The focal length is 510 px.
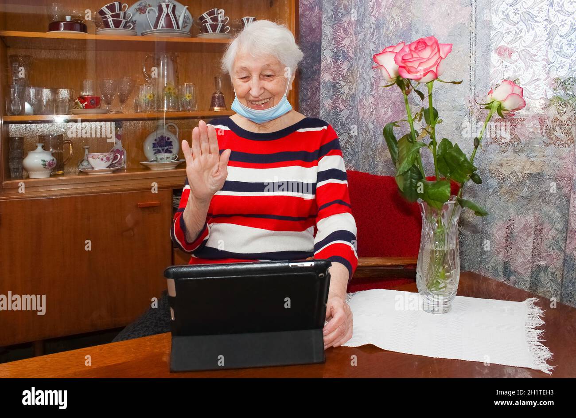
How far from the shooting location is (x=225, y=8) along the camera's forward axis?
263 cm

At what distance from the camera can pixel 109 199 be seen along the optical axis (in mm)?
2293

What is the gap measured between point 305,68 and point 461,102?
4.20 ft

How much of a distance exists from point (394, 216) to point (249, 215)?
0.58m

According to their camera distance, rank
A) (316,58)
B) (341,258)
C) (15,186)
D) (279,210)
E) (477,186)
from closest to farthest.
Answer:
(341,258), (279,210), (477,186), (15,186), (316,58)

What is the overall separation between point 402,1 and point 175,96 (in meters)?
1.17

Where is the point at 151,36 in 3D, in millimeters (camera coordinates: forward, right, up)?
(2420, -649, 820)

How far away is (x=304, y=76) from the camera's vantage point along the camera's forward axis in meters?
2.82

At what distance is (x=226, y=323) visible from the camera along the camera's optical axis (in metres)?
0.84

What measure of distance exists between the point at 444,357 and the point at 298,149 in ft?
2.46

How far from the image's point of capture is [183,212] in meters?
1.34

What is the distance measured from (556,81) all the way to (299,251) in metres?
0.83

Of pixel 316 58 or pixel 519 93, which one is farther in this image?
pixel 316 58

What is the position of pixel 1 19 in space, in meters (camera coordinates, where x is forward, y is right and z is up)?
(2.14, -1.20, 0.80)

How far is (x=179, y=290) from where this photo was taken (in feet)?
2.58

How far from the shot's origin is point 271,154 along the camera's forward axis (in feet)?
4.77

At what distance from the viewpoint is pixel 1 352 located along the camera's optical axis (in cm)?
231

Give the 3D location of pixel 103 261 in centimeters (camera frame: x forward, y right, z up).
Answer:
(230, -83, -24)

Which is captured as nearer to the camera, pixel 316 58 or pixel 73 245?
pixel 73 245

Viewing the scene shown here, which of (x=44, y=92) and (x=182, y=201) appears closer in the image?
(x=182, y=201)

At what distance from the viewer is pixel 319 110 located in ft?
9.09

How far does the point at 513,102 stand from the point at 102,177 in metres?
1.82

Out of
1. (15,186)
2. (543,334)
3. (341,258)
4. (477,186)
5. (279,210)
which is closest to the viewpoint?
(543,334)
